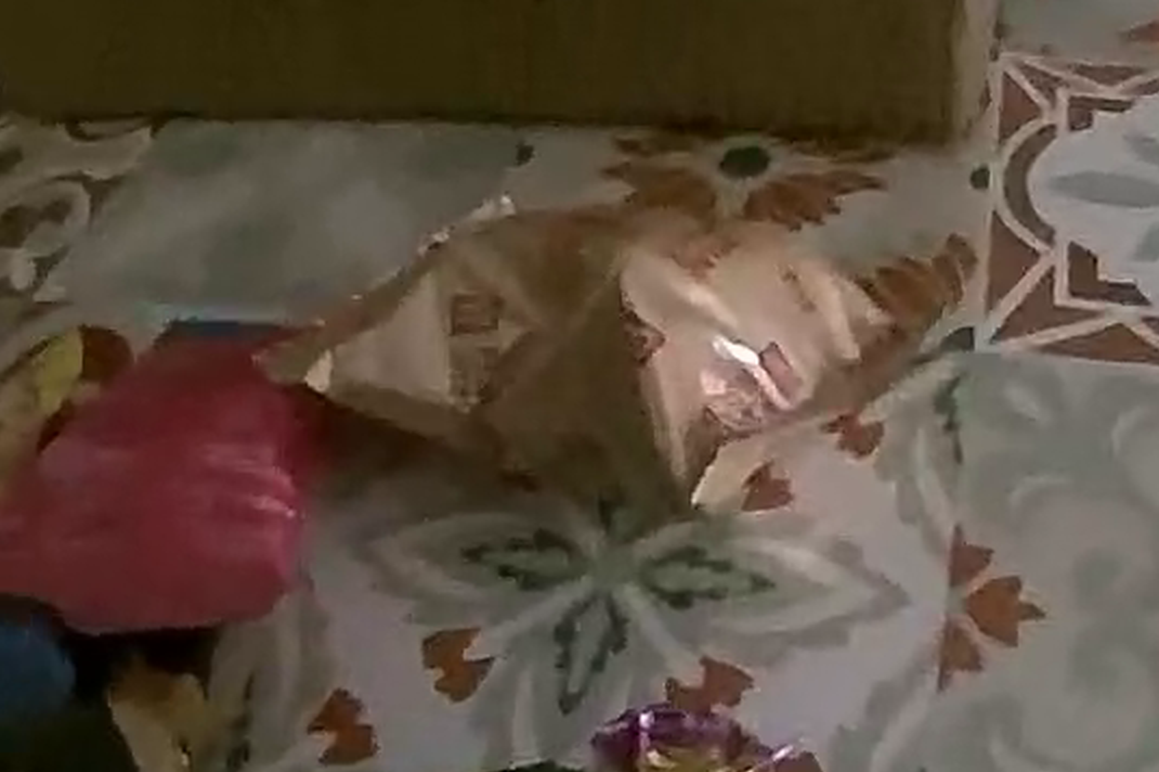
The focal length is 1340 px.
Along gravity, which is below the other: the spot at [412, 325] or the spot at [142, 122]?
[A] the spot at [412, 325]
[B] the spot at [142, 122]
[B] the spot at [142, 122]
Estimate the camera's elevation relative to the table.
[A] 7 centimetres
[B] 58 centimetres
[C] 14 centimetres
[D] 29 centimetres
[C] 14 centimetres
